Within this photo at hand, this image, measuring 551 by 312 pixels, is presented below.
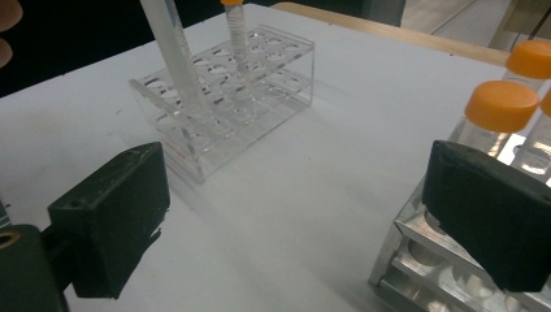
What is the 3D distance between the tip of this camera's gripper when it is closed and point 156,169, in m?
0.053

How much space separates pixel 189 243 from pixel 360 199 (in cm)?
13.8

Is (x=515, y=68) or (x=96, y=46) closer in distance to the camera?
(x=515, y=68)

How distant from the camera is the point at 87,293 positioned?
2.46 inches

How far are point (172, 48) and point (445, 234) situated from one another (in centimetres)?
16.6

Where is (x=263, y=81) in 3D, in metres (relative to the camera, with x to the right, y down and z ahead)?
(-0.011, -0.070, 0.264)

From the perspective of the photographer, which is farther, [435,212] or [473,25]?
[473,25]

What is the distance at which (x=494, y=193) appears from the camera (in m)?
0.066

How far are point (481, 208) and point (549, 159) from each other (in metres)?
0.117

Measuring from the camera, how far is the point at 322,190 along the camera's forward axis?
0.238 metres

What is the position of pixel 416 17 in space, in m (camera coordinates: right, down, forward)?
(1.145, -1.121, 2.274)

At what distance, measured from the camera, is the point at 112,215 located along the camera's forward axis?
2.49 inches

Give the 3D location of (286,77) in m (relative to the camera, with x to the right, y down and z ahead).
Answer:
(0.012, -0.082, 0.297)

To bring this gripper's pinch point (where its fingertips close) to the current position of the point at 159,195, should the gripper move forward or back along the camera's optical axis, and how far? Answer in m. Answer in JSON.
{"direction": "back", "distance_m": 0.030}

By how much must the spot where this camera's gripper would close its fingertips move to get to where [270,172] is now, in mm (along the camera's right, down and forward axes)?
(-13, 8, 142)

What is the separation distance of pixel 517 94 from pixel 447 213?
2.43 inches

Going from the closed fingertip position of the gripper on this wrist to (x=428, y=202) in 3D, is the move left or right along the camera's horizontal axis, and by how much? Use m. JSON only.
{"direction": "right", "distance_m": 0.039}

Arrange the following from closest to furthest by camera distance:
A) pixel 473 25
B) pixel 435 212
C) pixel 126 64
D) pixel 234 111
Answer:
pixel 435 212 → pixel 234 111 → pixel 126 64 → pixel 473 25

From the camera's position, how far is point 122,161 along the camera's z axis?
0.246 feet

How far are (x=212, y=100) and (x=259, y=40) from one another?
10.6 centimetres

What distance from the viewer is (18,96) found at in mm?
366

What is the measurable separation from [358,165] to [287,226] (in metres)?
0.088

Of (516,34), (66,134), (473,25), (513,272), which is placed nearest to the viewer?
(513,272)

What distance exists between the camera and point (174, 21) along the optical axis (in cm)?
14.9

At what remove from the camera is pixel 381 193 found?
0.233 metres

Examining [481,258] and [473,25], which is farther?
[473,25]

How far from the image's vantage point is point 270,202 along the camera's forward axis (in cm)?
23.2
